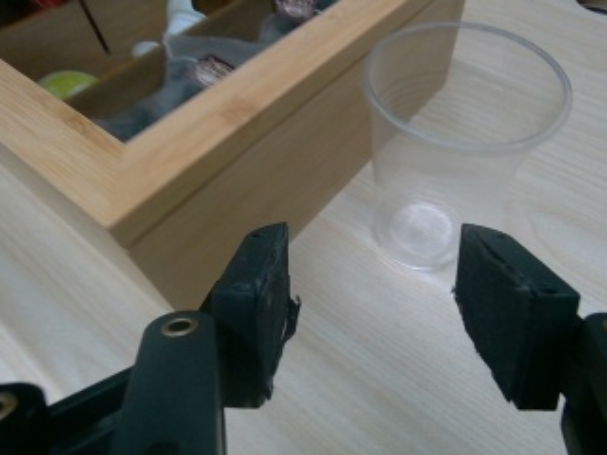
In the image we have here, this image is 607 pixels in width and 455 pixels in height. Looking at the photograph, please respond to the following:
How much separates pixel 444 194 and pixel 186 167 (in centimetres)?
8.8

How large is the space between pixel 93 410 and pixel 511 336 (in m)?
0.069

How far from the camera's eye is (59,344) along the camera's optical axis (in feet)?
0.637

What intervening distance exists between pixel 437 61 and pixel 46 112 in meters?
0.147

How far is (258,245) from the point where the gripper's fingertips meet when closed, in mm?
35

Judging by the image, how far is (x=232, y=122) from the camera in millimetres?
141

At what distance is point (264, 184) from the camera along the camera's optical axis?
170 mm

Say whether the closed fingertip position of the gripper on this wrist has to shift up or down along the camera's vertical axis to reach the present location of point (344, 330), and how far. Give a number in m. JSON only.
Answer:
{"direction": "down", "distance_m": 0.041}

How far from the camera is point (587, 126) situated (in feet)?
0.821

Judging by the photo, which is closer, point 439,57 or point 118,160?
point 118,160

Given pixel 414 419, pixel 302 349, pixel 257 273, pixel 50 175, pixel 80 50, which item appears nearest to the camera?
pixel 257 273

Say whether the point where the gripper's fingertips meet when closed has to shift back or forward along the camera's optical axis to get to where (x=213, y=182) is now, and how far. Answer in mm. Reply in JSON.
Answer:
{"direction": "forward", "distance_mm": 33}

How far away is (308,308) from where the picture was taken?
0.639ft

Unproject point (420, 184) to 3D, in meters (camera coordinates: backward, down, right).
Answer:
(-0.145, -0.015, 0.042)

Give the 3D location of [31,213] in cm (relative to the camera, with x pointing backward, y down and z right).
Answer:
(-23.9, -0.8, -14.9)

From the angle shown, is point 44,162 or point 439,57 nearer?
point 44,162

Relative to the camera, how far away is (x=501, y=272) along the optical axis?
73 mm

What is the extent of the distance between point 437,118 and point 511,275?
13.0 cm

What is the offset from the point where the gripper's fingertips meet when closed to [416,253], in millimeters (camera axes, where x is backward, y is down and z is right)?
(-78, 6, 35)

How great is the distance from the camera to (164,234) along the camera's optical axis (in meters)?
0.138

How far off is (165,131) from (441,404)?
0.488 ft

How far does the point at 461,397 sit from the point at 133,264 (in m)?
0.137

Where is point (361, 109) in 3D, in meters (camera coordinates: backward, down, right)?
(-0.203, -0.059, 0.029)

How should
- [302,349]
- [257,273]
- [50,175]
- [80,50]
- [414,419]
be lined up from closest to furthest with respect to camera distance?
[257,273] < [50,175] < [414,419] < [302,349] < [80,50]

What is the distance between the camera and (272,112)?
149 millimetres

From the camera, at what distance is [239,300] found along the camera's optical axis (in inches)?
2.75

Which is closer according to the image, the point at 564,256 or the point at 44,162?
the point at 44,162
